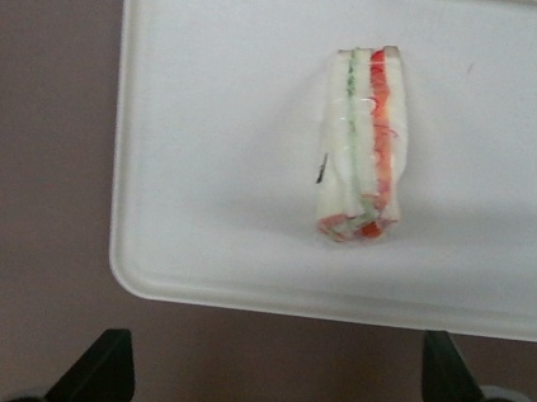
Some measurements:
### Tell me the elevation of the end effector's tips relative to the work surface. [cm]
22.7

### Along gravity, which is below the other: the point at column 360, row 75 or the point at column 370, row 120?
point at column 360, row 75

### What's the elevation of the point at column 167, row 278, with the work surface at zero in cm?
0.0

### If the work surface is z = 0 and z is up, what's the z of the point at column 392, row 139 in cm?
7.1

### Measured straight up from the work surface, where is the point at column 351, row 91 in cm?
5.1

